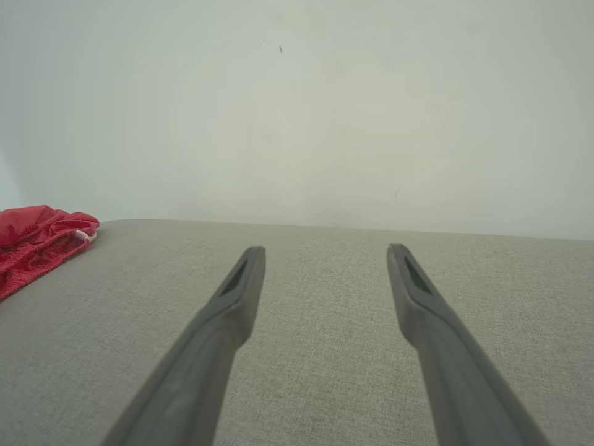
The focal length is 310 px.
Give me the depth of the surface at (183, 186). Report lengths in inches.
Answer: 29.0 inches.
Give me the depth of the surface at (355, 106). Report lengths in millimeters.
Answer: 516 millimeters.
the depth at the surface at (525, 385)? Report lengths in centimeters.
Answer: 16.0 centimeters.
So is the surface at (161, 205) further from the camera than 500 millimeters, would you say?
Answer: Yes.
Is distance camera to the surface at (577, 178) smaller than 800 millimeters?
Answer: Yes.
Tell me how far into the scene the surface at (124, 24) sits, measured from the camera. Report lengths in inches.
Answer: 24.9 inches.
